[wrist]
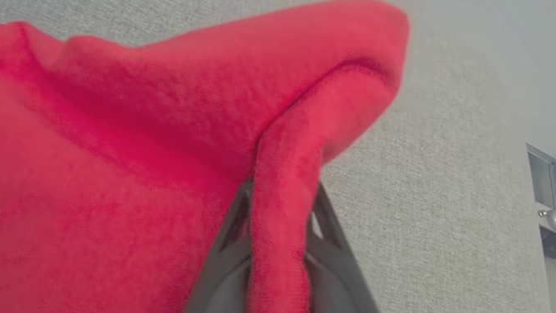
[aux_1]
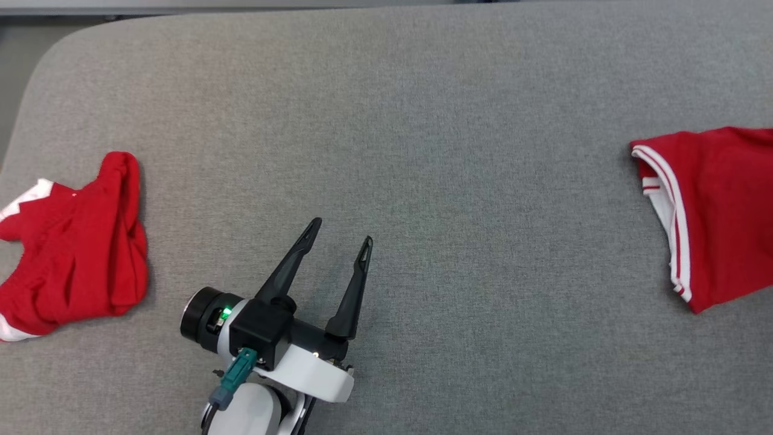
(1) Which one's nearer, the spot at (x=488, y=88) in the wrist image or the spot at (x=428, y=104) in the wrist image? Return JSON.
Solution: {"answer": "spot at (x=428, y=104) in the wrist image"}
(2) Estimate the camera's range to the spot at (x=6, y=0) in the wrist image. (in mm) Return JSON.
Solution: {"answer_mm": 190}
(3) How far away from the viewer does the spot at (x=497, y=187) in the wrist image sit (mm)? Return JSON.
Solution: {"answer_mm": 279}
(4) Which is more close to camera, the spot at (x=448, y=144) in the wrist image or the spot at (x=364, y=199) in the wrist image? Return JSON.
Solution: {"answer": "spot at (x=364, y=199) in the wrist image"}
